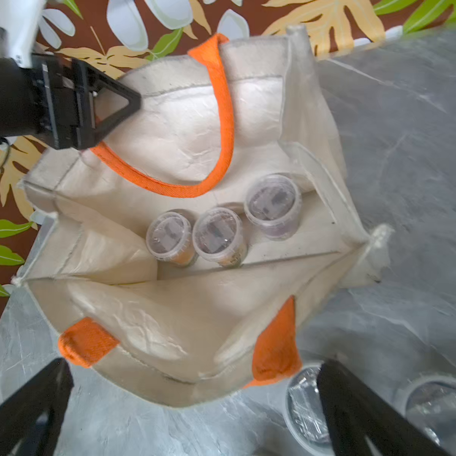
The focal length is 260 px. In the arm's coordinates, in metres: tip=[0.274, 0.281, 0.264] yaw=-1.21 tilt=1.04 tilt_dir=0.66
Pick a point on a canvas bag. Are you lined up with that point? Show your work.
Canvas bag: at (187, 334)
Going straight down, the gripper lands at: (249, 376)
Offset right in the picture ≈ -0.073 m
Offset up in the picture ≈ 0.033 m
Picture right, in the arm's axes = (cos(yaw), sin(yaw)) = (cos(-1.21), sin(-1.21)) = (0.353, -0.936)
Picture up, in the arm's axes = (-sin(yaw), cos(yaw)) = (0.936, 0.353)
Move = offset right × picture right + offset up × picture up = -0.073 × (0.353, -0.936) + 0.033 × (0.936, 0.353) = (0.005, 0.080) m
Target = tip + move = (0.274, 0.281) + (0.005, 0.080) = (0.279, 0.361) m
Distance to move = √(0.005² + 0.080²) = 0.080 m
Lined up (within 0.02 m)? 0.080 ≥ 0.02, so no
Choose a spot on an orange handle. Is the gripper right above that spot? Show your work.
Orange handle: at (205, 53)
Going straight down, the gripper lands at: (249, 376)
Offset right in the picture ≈ 0.005 m (as if seen from straight overhead; perspective puts the point's pixel left of the landing spot)
Offset up in the picture ≈ 0.200 m
Picture right, in the arm's axes = (cos(yaw), sin(yaw)) = (cos(-1.21), sin(-1.21)) = (0.353, -0.936)
Picture up, in the arm's axes = (-sin(yaw), cos(yaw)) = (0.936, 0.353)
Move = offset right × picture right + offset up × picture up = 0.005 × (0.353, -0.936) + 0.200 × (0.936, 0.353) = (0.189, 0.066) m
Target = tip + move = (0.274, 0.281) + (0.189, 0.066) = (0.463, 0.347) m
Distance to move = √(0.189² + 0.066²) = 0.200 m
Lined up (within 0.02 m)? 0.200 ≥ 0.02, so no
